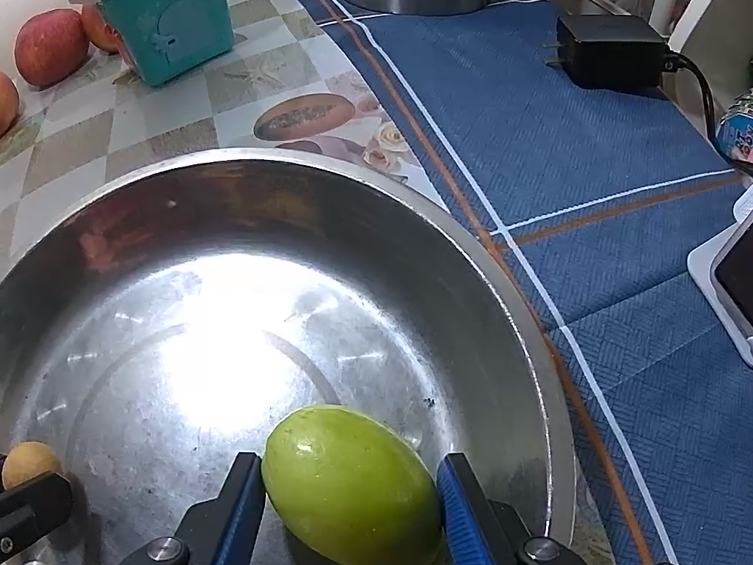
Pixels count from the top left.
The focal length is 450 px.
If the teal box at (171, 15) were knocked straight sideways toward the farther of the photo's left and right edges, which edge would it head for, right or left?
Right
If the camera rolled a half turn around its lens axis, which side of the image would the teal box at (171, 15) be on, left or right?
Right
